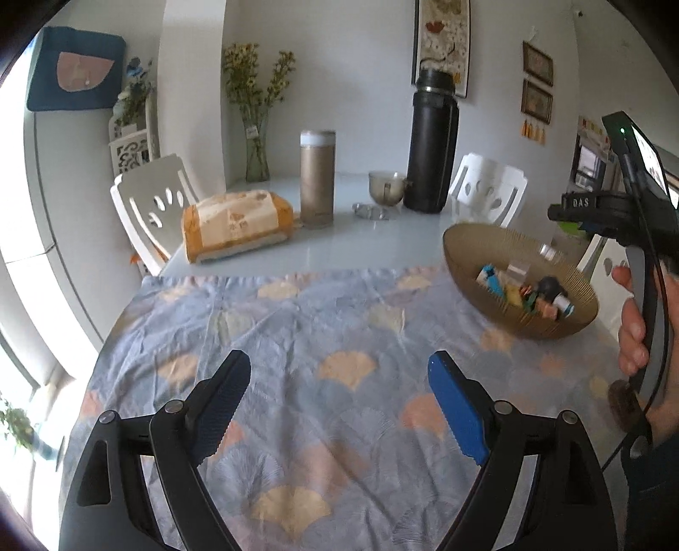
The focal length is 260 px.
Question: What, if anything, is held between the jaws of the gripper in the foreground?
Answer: Nothing is held.

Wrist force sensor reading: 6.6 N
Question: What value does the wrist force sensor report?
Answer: The wrist force sensor reports 6.6 N.

Question: Figure out whether the tall black thermos at pixel (433, 143) or the small metal cup at pixel (385, 188) is nearer the camera. Answer in JSON.
Answer: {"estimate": "tall black thermos"}

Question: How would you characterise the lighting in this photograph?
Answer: The room is lit largely by daylight, with a very bright, overexposed area along the left side.

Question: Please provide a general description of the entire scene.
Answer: The photograph shows an indoor room with a table partly covered by a patterned cloth, on which stand several containers, a packaged item and a bowl of small objects. White chairs surround the table, and framed pictures hang on the pale wall behind it. Two dark gripper jaws appear in the foreground, and a person's hand holds a device at the right edge.

Question: How do the patterned cloth at pixel (296, 321) and the tan flask at pixel (317, 178) compare, which is closer to the camera? Answer in JSON.
Answer: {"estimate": "patterned cloth"}

Question: Of the foil blister pack at pixel (371, 210) and the orange-and-white packet at pixel (236, 224), which has the smaller depth? Answer in JSON.
Answer: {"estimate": "orange-and-white packet"}

